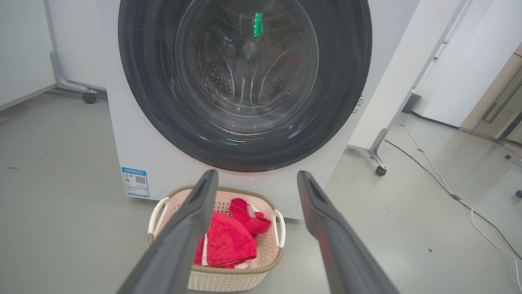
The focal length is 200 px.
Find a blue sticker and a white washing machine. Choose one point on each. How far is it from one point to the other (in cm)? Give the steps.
Blue sticker: pixel (135, 176), depth ≈ 49.0 cm
White washing machine: pixel (236, 74), depth ≈ 39.5 cm
Gap in the image plane ≈ 34.5 cm
Depth gap = 49.0 - 39.5 = 9.5 cm
Straight-line distance = √(gap in the image plane² + depth gap²) = √(34.5² + 9.5²) = 35.8 cm
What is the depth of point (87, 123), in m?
0.716
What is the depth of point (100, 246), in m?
0.417
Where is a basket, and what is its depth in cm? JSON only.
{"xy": [211, 279], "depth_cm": 33.8}
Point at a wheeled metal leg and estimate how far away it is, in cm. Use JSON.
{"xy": [381, 170], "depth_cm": 88.7}
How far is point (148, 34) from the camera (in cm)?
30.3
